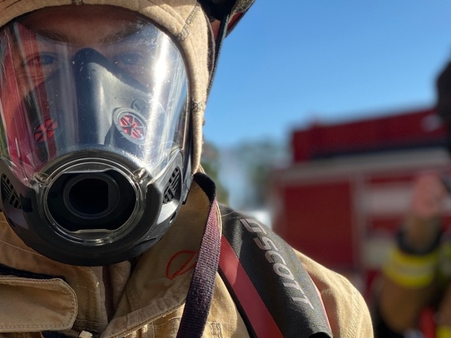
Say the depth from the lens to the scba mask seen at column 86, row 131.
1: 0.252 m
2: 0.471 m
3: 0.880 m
3
